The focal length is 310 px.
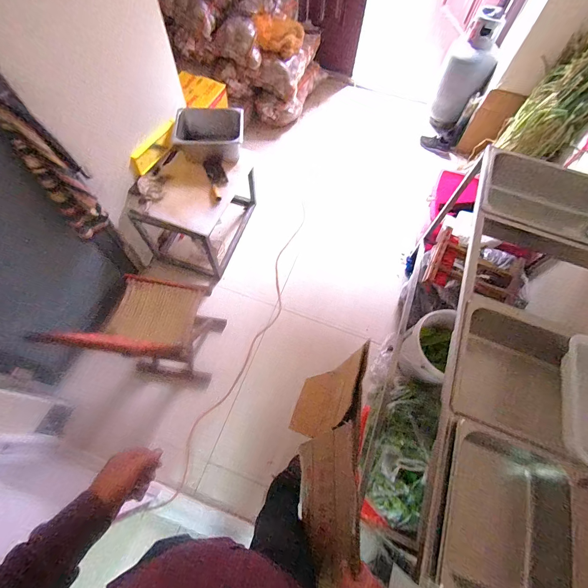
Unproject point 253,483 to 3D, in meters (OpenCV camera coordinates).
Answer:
(-0.169, 0.800, 1.305)

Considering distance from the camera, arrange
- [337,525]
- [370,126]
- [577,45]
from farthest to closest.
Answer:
[370,126], [577,45], [337,525]

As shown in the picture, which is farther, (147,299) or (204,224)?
(204,224)

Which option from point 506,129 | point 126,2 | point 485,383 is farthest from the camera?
point 506,129

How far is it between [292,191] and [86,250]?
124.1 cm

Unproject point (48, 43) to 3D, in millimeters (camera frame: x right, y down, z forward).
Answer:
(-764, -778, 965)

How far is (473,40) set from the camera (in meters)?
1.87

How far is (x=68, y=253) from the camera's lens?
1.22 meters

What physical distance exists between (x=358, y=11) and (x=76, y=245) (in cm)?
230.7

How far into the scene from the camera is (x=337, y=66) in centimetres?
229.0

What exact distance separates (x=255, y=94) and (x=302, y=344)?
64.96 inches

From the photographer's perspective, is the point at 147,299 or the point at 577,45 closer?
the point at 147,299

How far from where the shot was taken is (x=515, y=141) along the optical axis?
66.07 inches

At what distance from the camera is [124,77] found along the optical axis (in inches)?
48.51

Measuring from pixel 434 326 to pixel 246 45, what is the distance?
6.252 ft

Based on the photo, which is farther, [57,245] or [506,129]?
[506,129]

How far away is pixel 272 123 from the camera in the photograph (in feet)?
6.96

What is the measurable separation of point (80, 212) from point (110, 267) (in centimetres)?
42.2

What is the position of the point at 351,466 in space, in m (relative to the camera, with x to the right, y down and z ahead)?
(0.126, 0.377, 0.680)

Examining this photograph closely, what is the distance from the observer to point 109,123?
123.4 centimetres

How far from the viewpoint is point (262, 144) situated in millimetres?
2229

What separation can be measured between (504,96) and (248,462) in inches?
95.64

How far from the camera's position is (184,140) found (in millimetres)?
1487
